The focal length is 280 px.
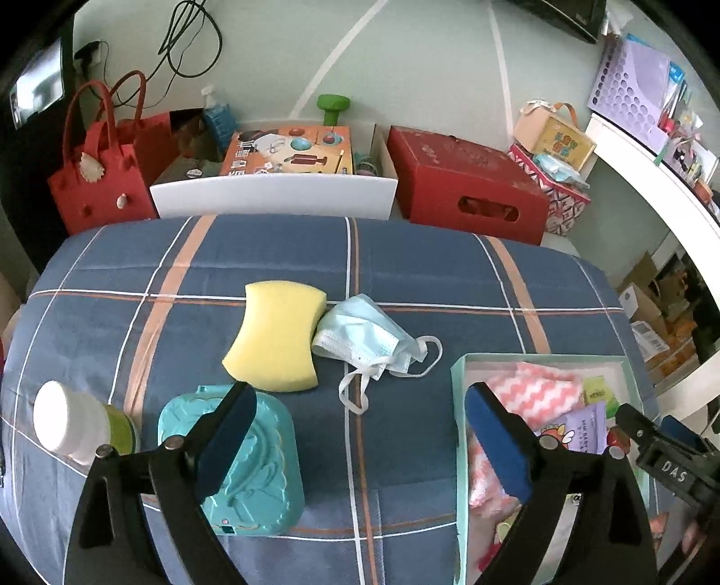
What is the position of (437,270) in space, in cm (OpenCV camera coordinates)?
(9.7, -4.8, 33.1)

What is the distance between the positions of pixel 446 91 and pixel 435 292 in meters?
0.550

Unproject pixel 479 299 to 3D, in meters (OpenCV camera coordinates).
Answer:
(0.146, -0.012, 0.312)

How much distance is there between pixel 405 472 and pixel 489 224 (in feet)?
1.559

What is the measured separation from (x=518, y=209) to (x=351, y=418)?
1.696 feet

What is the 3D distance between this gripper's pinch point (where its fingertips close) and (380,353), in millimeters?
91

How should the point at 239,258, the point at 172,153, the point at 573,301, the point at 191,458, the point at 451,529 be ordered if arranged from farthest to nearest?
the point at 172,153
the point at 573,301
the point at 239,258
the point at 451,529
the point at 191,458

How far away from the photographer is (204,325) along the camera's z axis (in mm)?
245

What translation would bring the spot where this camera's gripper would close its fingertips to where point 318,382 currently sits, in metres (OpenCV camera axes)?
(-0.034, 0.028, 0.100)

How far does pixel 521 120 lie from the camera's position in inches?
20.05

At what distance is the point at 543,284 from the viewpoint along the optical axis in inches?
13.73

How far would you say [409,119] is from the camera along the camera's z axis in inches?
21.78

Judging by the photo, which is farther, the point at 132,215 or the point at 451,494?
the point at 132,215

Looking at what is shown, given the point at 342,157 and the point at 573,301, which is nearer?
the point at 573,301

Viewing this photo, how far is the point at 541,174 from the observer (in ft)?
1.621

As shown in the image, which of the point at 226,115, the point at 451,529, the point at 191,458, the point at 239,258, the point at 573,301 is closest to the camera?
the point at 191,458

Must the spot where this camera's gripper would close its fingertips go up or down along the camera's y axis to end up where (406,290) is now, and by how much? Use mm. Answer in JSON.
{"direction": "up", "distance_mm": 56}

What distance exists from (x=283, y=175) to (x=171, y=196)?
0.196 meters

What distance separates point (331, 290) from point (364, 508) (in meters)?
0.211

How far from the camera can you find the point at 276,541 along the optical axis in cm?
14.8

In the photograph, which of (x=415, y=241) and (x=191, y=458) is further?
(x=415, y=241)

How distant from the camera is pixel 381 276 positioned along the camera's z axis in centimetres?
31.0

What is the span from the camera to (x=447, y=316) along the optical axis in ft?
0.953

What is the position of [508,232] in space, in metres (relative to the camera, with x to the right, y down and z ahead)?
(0.313, -0.161, 0.502)

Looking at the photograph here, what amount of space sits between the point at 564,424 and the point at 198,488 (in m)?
0.239

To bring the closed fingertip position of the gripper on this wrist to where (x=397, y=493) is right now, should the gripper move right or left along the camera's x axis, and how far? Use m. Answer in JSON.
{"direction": "right", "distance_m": 0.031}

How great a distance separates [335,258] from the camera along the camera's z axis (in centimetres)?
31.8
